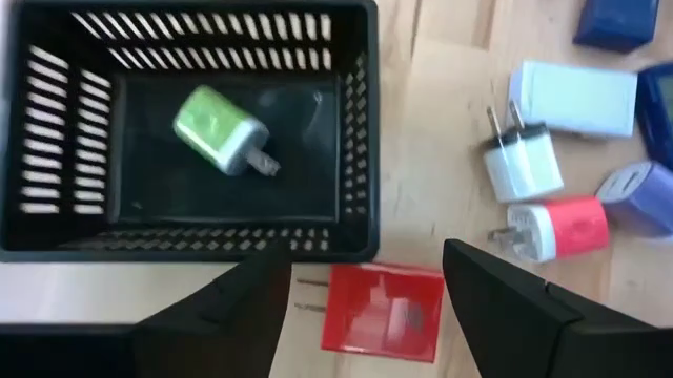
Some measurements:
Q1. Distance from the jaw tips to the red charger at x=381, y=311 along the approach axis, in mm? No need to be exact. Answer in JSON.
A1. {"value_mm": 34}

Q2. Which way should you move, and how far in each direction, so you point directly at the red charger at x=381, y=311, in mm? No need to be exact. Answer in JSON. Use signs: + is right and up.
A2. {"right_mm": 9, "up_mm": -52}

